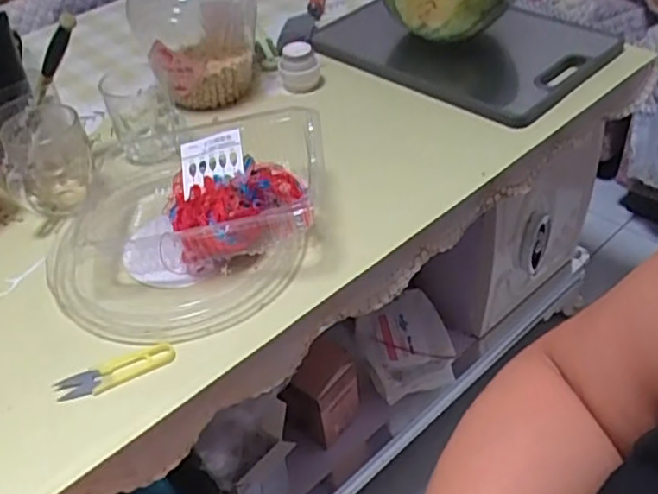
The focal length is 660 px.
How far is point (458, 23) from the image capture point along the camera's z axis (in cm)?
84.4

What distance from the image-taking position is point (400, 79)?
3.010ft

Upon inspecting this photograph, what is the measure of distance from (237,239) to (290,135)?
5.79 inches

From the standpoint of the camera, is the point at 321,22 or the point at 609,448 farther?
the point at 321,22

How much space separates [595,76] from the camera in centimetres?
82.3

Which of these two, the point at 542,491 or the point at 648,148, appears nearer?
the point at 542,491

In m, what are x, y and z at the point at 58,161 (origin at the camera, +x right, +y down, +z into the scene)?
(-0.269, -0.085, 0.656)

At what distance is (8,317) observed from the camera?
578 mm

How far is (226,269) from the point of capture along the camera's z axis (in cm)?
60.4

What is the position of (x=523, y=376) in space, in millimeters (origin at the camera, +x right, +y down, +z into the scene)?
(108, 72, 366)

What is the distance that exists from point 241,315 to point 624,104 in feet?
1.948

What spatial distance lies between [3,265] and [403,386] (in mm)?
511

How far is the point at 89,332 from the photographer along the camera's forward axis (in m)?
0.565

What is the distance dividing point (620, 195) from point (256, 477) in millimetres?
1073

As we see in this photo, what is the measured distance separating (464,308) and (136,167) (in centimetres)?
51.2

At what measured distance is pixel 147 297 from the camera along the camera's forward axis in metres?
0.581

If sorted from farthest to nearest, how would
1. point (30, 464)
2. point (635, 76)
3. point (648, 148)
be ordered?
point (648, 148)
point (635, 76)
point (30, 464)

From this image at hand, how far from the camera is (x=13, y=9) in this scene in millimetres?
1447

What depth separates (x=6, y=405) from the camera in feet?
1.709

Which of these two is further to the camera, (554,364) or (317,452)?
(317,452)

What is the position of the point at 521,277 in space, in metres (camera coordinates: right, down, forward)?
(0.281, 0.045, 0.966)

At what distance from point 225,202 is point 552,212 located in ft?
1.721

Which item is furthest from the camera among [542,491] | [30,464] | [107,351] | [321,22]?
[321,22]
